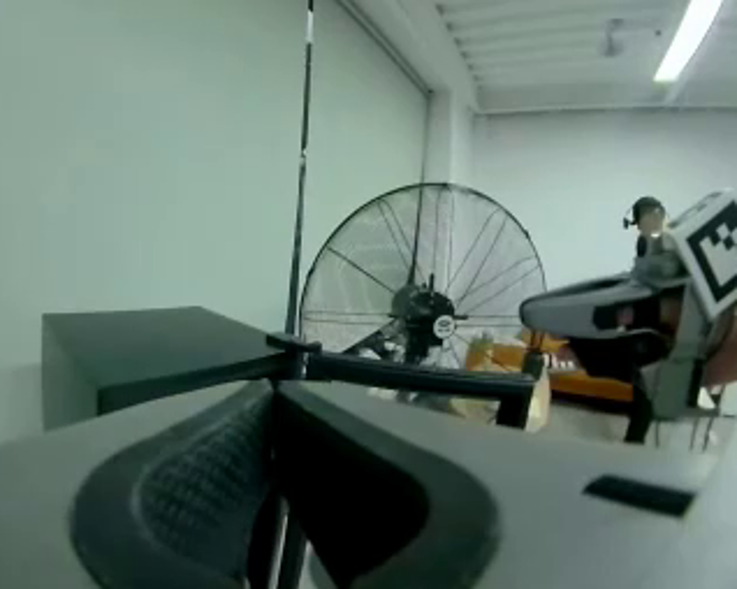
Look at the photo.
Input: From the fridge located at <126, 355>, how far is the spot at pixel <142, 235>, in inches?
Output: around 23.2 inches
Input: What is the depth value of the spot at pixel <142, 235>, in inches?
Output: around 34.2 inches
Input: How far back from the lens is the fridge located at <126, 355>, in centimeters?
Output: around 44.1 centimeters
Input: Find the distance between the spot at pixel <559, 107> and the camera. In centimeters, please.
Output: around 355.1 centimeters
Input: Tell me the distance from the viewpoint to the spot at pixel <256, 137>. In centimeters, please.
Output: around 119.9 centimeters
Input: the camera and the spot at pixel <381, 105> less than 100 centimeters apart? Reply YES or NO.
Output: NO
